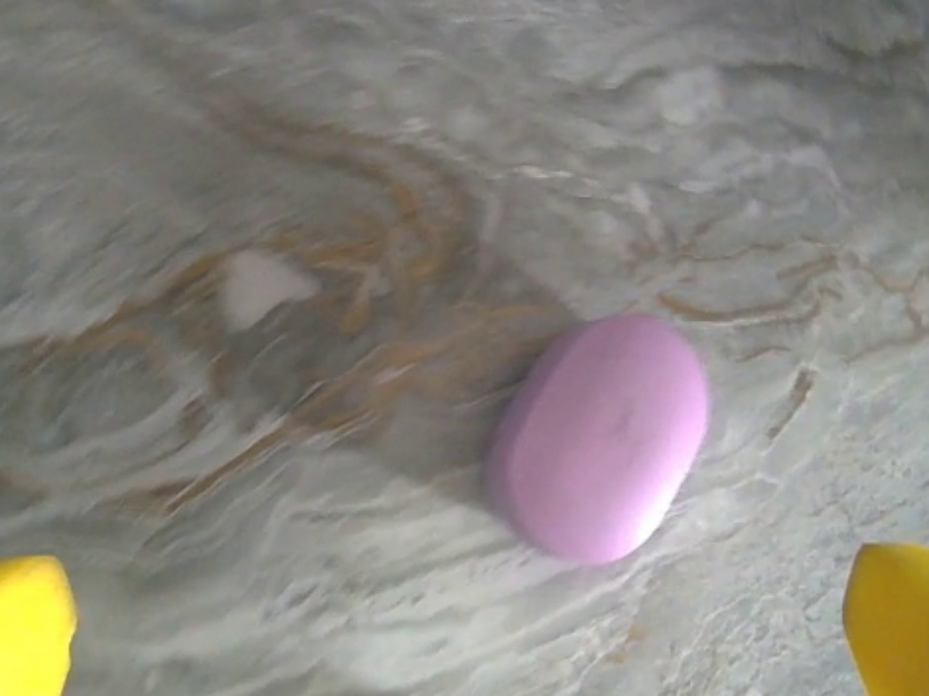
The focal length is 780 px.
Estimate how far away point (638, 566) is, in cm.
19.9
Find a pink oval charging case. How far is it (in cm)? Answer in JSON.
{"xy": [602, 430], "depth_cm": 17.3}
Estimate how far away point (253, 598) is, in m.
0.17
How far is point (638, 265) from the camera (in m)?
0.21
